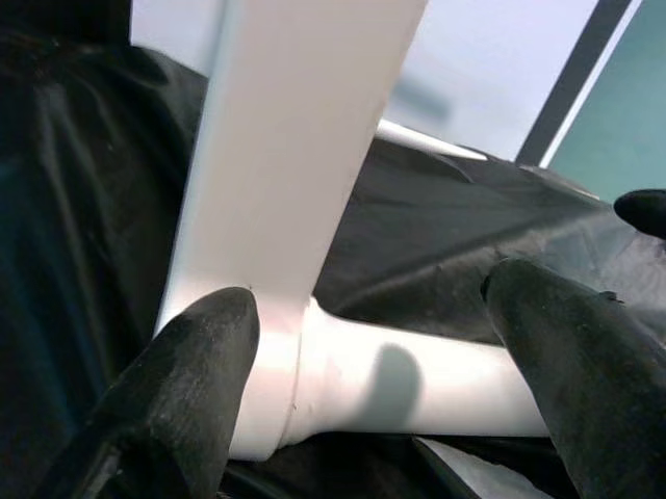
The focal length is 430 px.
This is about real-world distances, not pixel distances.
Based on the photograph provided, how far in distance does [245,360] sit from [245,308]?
11 millimetres

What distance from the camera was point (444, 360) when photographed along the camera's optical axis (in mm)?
159

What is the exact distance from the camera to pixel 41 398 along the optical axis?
11.1 centimetres

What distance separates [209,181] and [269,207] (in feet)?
0.05

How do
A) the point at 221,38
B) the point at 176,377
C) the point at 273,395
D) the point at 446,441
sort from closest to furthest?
the point at 176,377, the point at 221,38, the point at 273,395, the point at 446,441

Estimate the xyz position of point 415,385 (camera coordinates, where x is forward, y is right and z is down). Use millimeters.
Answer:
(149, 27, 48)

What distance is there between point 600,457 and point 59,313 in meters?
0.15

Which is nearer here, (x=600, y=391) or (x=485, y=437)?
(x=600, y=391)

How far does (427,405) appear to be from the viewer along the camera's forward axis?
5.94 inches

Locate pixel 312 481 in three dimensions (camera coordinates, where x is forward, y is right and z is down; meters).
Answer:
(0.128, -0.008, 0.071)

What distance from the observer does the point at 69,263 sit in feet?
0.51

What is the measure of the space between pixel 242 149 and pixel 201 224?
2.2 centimetres

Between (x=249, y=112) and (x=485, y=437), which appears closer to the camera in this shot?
(x=249, y=112)

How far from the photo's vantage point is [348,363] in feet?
0.47

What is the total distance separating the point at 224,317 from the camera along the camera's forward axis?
82 millimetres

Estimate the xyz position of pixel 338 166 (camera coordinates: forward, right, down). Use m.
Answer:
(0.109, 0.000, -0.021)

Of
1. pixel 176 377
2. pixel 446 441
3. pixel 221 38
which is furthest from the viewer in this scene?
pixel 446 441

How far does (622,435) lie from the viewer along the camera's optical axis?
61mm

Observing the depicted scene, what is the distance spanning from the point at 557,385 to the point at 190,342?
2.56 inches

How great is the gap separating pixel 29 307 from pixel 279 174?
9.6cm

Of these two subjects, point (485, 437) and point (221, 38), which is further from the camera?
point (485, 437)

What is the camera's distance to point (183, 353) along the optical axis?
0.222ft

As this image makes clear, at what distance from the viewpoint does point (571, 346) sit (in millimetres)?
72
